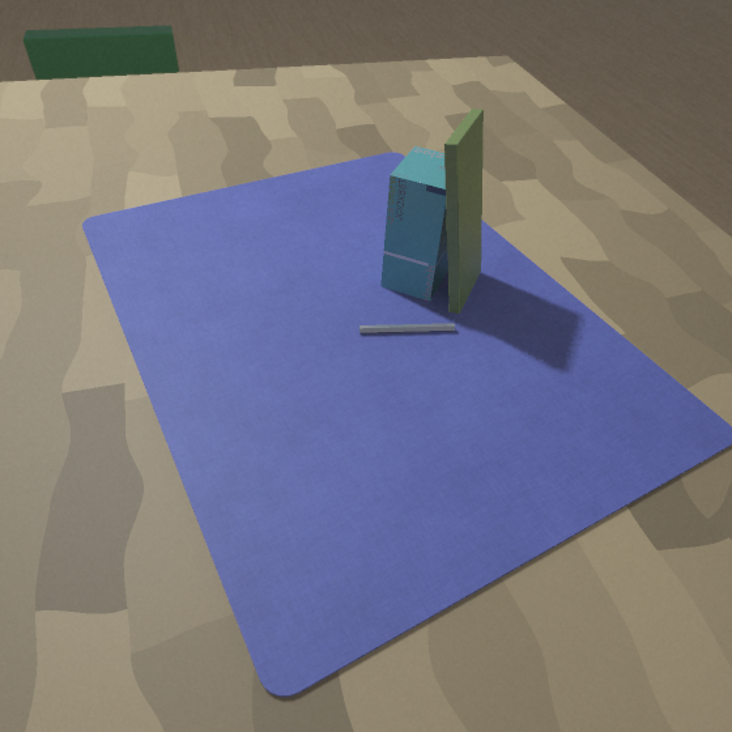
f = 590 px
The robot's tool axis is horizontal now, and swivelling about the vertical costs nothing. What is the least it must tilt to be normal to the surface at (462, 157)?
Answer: Around 10 deg
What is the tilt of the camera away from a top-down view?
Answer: Around 44 deg
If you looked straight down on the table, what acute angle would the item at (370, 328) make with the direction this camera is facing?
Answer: Around 82 deg
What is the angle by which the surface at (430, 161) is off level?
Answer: Around 0 deg
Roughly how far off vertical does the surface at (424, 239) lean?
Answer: Around 0 deg
